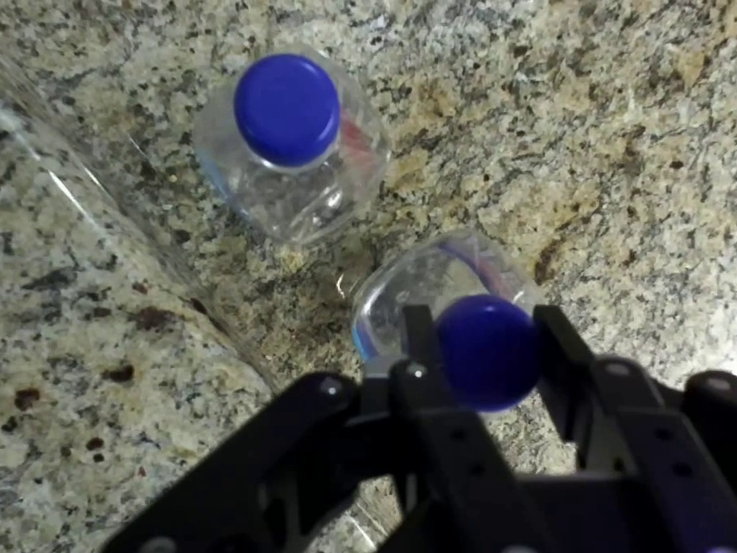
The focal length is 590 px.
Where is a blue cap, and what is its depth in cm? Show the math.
Position in the image: (488, 358)
Endpoints: (480, 294), (500, 410)
Apparent size = √((500 - 480)² + (410 - 294)²) = 118 px
Real size ≈ 3.2 cm
Depth = focal length · real size / apparent size = 590 · 3.2 / 118 = 16.0 cm
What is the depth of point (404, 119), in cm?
34.9
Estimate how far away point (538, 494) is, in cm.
9.3
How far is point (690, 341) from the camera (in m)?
0.374
